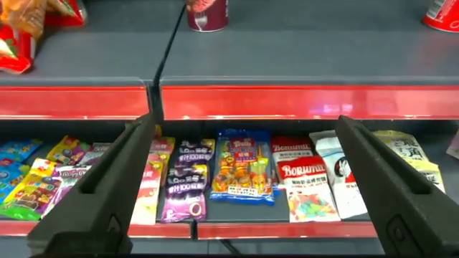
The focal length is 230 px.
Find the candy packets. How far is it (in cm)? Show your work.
Position in the image: (244, 172)
Edge pixels: (215, 164), (271, 168)
Size in pixels = sqrt((271 - 215)^2 + (168 - 164)^2) = 56 px
Physical size: about 15.2 cm
Distance from the camera = focal length * physical size / size in pixels = 230 * 15.2 / 56 = 62.4 cm
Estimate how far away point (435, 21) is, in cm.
36.7
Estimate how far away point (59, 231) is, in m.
0.062
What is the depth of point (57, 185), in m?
0.642
